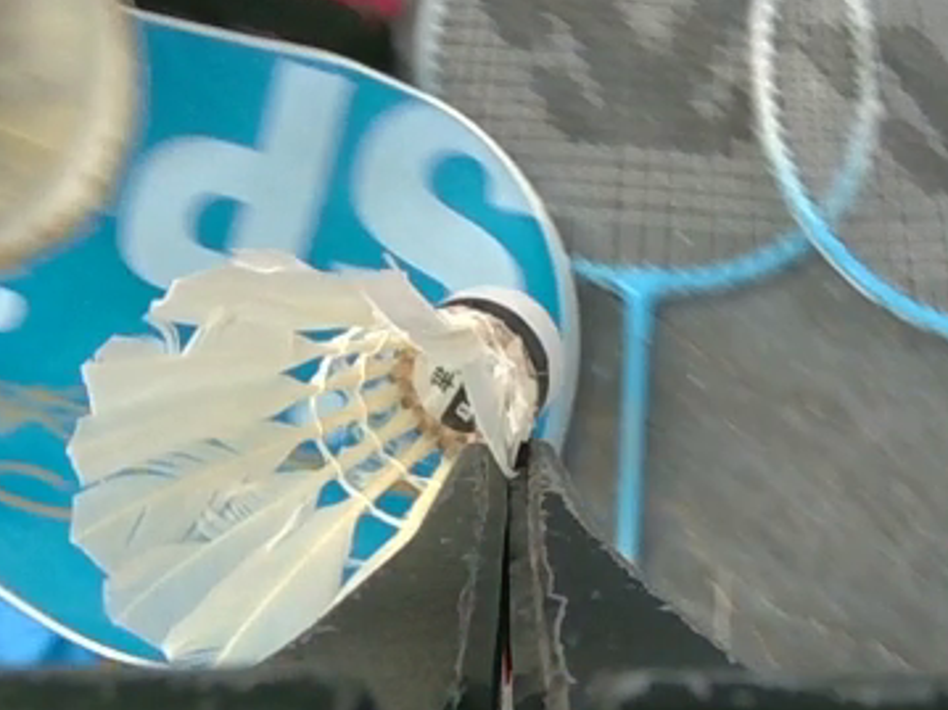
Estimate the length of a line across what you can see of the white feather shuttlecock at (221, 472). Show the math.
Real span ≈ 5.8 cm
Endpoints: (103, 569), (429, 303)
Span in pixels = √((429 - 103)² + (569 - 303)²) = 421 px
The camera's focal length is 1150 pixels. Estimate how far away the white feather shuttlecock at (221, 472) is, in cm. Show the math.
Depth = focal length · real span / span in pixels = 1150 · 5.8 / 421 = 15.8 cm
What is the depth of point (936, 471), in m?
0.447
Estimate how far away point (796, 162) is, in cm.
47.7
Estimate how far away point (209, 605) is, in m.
0.155
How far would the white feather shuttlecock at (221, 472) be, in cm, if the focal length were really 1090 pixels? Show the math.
Depth = focal length · real span / span in pixels = 1090 · 5.8 / 421 = 15.0 cm
